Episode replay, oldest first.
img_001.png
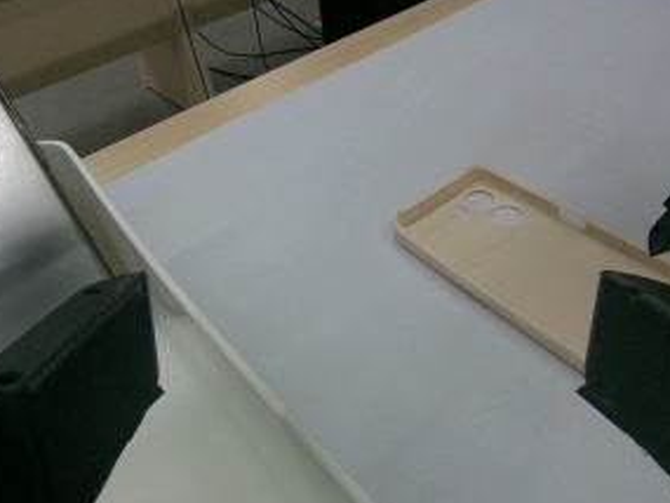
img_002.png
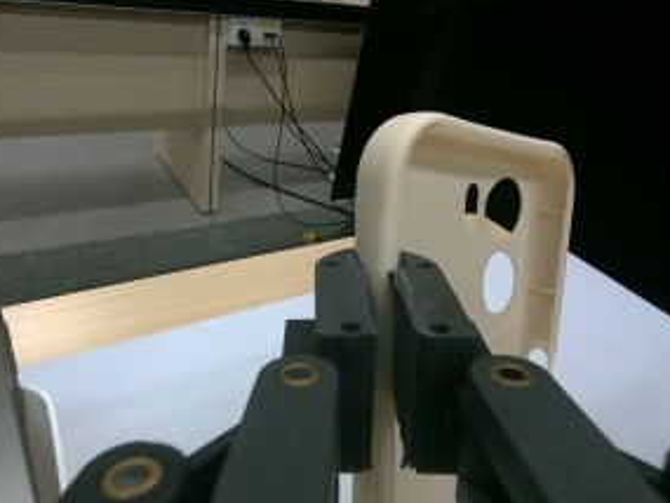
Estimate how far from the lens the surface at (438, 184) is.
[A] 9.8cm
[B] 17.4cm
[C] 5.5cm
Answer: B
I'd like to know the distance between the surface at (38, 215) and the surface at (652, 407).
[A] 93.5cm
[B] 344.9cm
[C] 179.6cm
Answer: C
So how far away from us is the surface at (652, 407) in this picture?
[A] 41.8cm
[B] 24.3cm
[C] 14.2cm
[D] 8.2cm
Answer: A
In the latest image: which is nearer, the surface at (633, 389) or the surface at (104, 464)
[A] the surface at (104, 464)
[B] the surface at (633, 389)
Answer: A
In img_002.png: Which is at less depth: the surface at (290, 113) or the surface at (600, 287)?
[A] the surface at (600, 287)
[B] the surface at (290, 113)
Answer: A
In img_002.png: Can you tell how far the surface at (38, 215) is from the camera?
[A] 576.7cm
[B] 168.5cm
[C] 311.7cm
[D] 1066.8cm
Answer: B
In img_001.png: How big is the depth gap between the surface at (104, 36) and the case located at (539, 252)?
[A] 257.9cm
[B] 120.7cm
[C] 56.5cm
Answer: B
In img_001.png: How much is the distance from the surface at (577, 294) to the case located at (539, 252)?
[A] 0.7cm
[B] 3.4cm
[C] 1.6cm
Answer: B
